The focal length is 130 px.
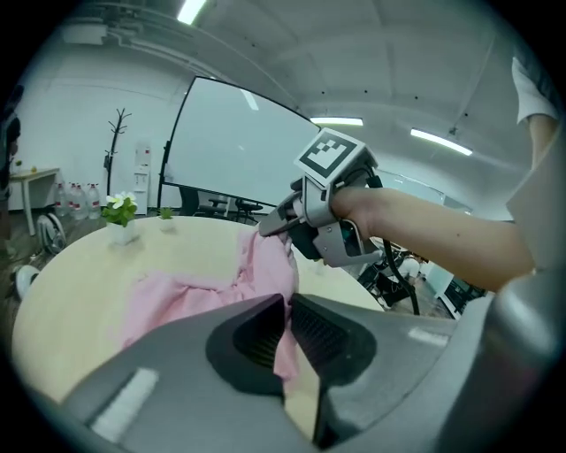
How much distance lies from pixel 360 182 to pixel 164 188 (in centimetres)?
321.7

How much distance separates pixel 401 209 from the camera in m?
0.113

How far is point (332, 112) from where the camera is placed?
2894 mm

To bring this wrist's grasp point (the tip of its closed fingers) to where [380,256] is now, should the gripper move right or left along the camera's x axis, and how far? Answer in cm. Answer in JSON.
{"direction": "right", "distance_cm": 8.8}

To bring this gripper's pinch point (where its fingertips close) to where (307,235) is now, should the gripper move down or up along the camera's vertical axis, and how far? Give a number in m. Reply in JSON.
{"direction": "up", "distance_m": 0.044}

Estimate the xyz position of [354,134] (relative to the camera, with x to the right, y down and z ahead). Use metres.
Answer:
(1.999, -2.754, 3.131)

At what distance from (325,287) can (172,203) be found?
3185 millimetres

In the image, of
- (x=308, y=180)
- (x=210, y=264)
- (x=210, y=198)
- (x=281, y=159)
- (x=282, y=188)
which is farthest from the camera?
(x=210, y=198)

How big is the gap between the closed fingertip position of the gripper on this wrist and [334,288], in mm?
377

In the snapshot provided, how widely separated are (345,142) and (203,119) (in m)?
1.158

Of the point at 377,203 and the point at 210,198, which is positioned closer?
the point at 377,203

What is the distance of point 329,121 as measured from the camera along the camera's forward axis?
2.408 metres

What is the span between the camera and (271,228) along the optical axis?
0.197 m

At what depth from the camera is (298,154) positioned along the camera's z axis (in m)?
1.144

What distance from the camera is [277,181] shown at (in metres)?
1.172

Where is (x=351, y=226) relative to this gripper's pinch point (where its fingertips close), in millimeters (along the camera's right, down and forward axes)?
(67, -56, 32)

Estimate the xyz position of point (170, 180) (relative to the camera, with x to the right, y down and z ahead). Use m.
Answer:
(-0.880, -0.370, 0.807)

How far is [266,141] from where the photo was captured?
0.990 meters

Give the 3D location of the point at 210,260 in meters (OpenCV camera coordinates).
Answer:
(-0.221, 0.093, 0.360)

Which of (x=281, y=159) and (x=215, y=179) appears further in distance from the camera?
(x=281, y=159)

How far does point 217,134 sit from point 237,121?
179 millimetres

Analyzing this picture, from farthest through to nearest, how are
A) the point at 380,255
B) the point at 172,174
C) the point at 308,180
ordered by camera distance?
1. the point at 172,174
2. the point at 308,180
3. the point at 380,255

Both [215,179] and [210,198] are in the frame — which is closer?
[215,179]

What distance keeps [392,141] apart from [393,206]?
4487 millimetres

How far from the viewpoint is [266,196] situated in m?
1.190

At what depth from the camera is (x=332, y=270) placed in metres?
0.543

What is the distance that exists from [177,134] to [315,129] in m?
1.185
